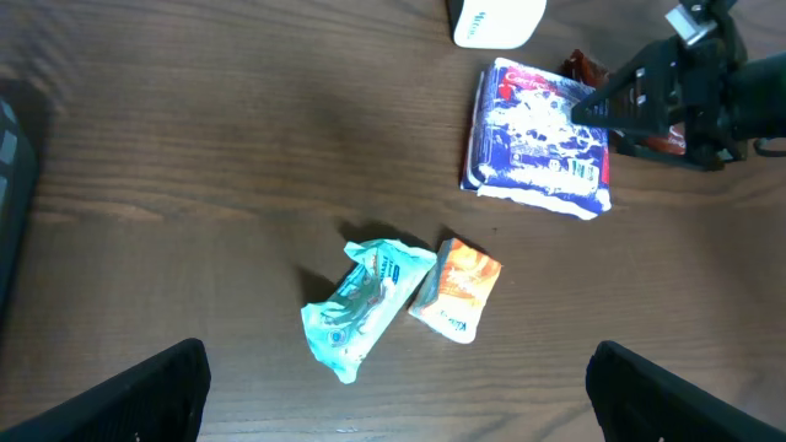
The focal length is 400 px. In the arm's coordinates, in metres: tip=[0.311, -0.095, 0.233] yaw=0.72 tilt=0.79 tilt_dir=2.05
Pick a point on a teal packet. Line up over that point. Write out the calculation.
Teal packet: pixel (345, 321)
Spot straight below the gripper: (327, 350)
Error right in the picture ≈ 0.012 m
Error up in the picture ≈ 0.021 m
Picture right, in the arm's axes = (cos(yaw), sin(yaw)) = (cos(0.72), sin(0.72)) = (0.752, 0.659)
Picture up, in the arm's axes = (-sin(yaw), cos(yaw)) = (-0.659, 0.752)
Move = error right × picture right + error up × picture up = 0.012 × (0.752, 0.659) + 0.021 × (-0.659, 0.752) = (-0.005, 0.024) m
Goal = tip + move = (0.311, -0.095) + (-0.005, 0.024) = (0.306, -0.071) m
Length of the move = √((-0.005)² + 0.024²) = 0.025 m
Lined up to begin with (within 0.02 m)? 0.025 ≥ 0.02, so no
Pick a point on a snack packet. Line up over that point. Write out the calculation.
Snack packet: pixel (448, 305)
Spot straight below the gripper: (327, 350)
Error right in the picture ≈ 0.093 m
Error up in the picture ≈ 0.035 m
Picture right, in the arm's axes = (cos(yaw), sin(yaw)) = (cos(0.72), sin(0.72)) = (0.752, 0.659)
Picture up, in the arm's axes = (-sin(yaw), cos(yaw)) = (-0.659, 0.752)
Move = error right × picture right + error up × picture up = 0.093 × (0.752, 0.659) + 0.035 × (-0.659, 0.752) = (0.047, 0.088) m
Goal = tip + move = (0.311, -0.095) + (0.047, 0.088) = (0.358, -0.007) m
Length of the move = √(0.047² + 0.088²) = 0.100 m
Lined up to begin with (within 0.02 m)? 0.100 ≥ 0.02, so no
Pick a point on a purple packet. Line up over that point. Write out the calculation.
Purple packet: pixel (536, 155)
Spot straight below the gripper: (327, 350)
Error right in the picture ≈ 0.164 m
Error up in the picture ≈ 0.161 m
Picture right, in the arm's axes = (cos(yaw), sin(yaw)) = (cos(0.72), sin(0.72)) = (0.752, 0.659)
Picture up, in the arm's axes = (-sin(yaw), cos(yaw)) = (-0.659, 0.752)
Move = error right × picture right + error up × picture up = 0.164 × (0.752, 0.659) + 0.161 × (-0.659, 0.752) = (0.017, 0.229) m
Goal = tip + move = (0.311, -0.095) + (0.017, 0.229) = (0.328, 0.134) m
Length of the move = √(0.017² + 0.229²) = 0.230 m
Lined up to begin with (within 0.02 m)? 0.230 ≥ 0.02, so no
